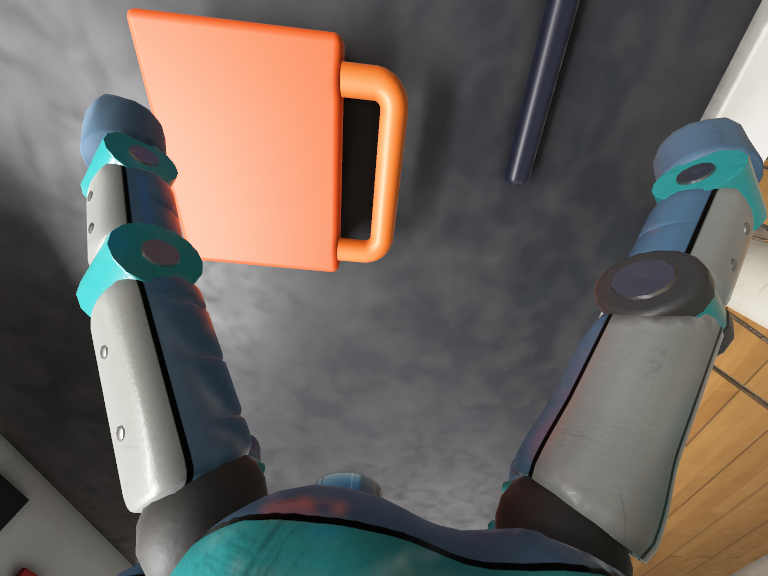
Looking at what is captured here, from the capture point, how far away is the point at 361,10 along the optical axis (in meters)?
0.18

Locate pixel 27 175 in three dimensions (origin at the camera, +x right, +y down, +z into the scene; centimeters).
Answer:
(-27.3, -8.6, 22.5)

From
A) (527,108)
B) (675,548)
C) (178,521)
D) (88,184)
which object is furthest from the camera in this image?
(675,548)

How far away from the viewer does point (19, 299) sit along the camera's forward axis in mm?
283

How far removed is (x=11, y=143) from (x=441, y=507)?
0.65 m

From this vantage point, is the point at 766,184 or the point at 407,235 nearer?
the point at 407,235

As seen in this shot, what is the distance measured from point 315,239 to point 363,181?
2.38 inches

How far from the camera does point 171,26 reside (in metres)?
0.15

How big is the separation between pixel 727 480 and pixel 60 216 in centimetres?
341.4

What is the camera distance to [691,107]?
19.8 centimetres

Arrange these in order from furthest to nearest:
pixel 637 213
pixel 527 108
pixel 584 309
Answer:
1. pixel 584 309
2. pixel 637 213
3. pixel 527 108

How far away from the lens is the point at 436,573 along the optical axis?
2.7 centimetres

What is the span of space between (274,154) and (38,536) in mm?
693

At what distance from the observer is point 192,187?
189 mm

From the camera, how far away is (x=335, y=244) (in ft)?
0.68

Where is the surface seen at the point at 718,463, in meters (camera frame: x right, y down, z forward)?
(2.153, 1.129, 1.894)

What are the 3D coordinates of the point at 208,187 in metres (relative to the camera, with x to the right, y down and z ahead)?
(-0.112, -0.064, 0.189)

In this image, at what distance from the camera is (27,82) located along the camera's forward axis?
19.5cm

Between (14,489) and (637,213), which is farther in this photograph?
(14,489)

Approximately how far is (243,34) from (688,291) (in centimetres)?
20.4

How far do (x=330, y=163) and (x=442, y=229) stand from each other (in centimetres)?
10.6

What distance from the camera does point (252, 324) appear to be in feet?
0.97

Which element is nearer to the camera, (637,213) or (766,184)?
(637,213)
